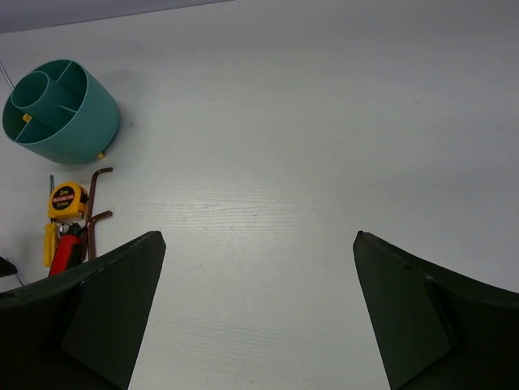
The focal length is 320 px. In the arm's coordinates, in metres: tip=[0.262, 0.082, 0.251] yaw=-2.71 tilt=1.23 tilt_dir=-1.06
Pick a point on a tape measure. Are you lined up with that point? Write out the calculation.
Tape measure: at (69, 198)
Going straight down, the gripper lands at: (307, 287)
Error right in the picture: about -0.351 m
Error up in the picture: about 0.134 m
Picture right, in the arm's axes = (cos(yaw), sin(yaw)) = (cos(-2.71), sin(-2.71)) = (-0.908, -0.418)
Picture up, in the arm's axes = (-sin(yaw), cos(yaw)) = (0.418, -0.908)
Move = error right * picture right + error up * picture up = -0.351 * (-0.908, -0.418) + 0.134 * (0.418, -0.908) = (0.375, 0.025) m
Goal = tip + move = (0.262, 0.082) + (0.375, 0.025) = (0.637, 0.107) m
Length of the move = sqrt(0.375^2 + 0.025^2) = 0.376 m
Lined up (within 0.02 m)? 0.376 >= 0.02, so no
